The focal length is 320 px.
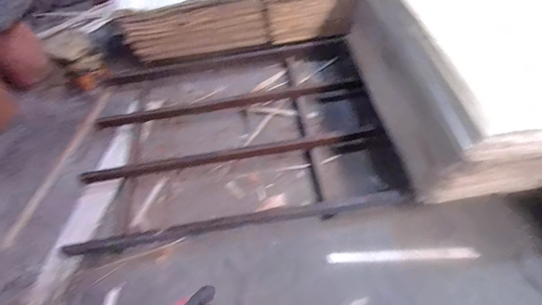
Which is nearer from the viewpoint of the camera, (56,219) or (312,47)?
(56,219)

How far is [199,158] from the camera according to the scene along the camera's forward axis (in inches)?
66.37

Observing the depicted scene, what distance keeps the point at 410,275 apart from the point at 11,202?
187.9 cm

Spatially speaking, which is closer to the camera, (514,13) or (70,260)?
(70,260)

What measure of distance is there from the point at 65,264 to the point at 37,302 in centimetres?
16.2

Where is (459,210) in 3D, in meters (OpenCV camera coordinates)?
(0.902, 0.278, 1.541)

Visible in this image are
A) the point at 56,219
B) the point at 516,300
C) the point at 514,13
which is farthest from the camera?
the point at 514,13

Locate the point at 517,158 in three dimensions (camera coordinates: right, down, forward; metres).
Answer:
(0.850, 0.022, 1.114)

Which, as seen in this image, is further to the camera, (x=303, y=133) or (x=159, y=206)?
(x=303, y=133)

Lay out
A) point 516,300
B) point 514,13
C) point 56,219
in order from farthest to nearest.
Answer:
point 514,13 → point 56,219 → point 516,300

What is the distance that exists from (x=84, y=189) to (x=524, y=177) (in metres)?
1.93

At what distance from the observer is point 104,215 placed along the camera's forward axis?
4.986 ft

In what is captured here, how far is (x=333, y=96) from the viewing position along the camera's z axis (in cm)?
194.0

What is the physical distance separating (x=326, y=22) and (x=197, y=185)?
4.287 feet

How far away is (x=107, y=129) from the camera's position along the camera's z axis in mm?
1775

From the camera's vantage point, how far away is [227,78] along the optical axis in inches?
83.80

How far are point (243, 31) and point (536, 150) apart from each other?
1.65 metres

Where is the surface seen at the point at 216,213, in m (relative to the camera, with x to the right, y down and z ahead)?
(-0.260, 0.293, 1.545)

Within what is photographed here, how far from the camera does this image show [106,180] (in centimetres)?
157.8

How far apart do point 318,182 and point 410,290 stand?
23.30 inches

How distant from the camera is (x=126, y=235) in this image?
1388mm

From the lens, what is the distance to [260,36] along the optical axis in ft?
6.95

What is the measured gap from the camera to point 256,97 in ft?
6.38
